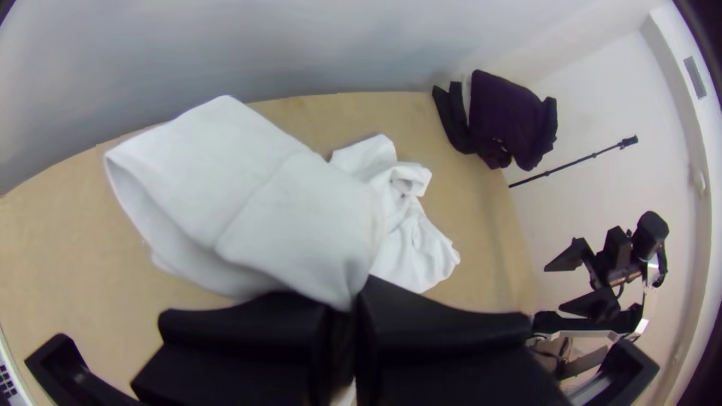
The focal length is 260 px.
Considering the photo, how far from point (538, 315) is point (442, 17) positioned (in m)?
0.777

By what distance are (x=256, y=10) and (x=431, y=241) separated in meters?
0.431

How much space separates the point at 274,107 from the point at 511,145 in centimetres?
53.3

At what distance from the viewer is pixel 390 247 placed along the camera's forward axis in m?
0.341

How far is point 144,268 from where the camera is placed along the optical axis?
0.220m

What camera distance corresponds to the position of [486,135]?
1.622 ft

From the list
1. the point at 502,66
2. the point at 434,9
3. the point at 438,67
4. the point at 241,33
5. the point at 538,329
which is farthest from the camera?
the point at 502,66

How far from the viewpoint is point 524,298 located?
0.624 meters

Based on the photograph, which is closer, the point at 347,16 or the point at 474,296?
the point at 347,16

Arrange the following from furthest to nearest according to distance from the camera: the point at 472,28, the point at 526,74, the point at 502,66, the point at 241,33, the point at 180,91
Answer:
1. the point at 526,74
2. the point at 502,66
3. the point at 472,28
4. the point at 180,91
5. the point at 241,33

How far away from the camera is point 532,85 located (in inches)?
51.22

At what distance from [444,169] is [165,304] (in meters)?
0.550

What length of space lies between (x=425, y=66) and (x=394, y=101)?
11.89 inches

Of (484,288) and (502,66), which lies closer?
(484,288)

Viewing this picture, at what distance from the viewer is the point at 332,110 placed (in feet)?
1.339

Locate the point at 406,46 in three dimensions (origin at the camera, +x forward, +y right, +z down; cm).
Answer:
(53.9, 15.7, -40.0)

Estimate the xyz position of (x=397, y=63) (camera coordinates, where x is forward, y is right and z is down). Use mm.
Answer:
(609, 146, -388)

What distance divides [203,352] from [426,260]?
357 millimetres

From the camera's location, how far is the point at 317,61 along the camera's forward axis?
1.587 ft

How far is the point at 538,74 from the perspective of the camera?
1104 millimetres

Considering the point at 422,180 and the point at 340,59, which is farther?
the point at 340,59

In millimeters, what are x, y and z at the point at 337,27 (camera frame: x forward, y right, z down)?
(399, -10, -336)

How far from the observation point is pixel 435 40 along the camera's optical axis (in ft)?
1.780
